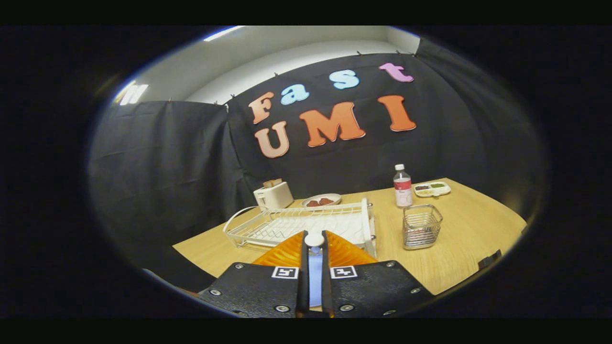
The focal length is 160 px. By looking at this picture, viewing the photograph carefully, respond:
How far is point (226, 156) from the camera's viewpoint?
3.669 ft

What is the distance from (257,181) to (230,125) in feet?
2.172

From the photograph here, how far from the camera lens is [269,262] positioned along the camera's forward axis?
0.085 m

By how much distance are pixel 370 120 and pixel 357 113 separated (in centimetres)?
9.2

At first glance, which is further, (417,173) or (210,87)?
(210,87)

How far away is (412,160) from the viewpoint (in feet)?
2.465

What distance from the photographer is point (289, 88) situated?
3.189 feet

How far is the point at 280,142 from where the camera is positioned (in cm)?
105.4

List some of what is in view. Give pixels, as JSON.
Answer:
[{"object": "shiny metal wire basket", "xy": [421, 227]}]

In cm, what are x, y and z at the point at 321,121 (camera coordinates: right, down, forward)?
(6.4, -41.3, 92.4)

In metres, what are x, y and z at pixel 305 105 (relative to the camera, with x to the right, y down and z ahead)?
(-0.034, -0.562, 0.946)

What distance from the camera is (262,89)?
1.068 meters

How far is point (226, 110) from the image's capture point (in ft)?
4.078

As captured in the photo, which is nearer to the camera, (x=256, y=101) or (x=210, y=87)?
(x=256, y=101)

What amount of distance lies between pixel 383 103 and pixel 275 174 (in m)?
0.909

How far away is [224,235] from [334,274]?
636 mm

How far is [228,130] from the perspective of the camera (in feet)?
3.921
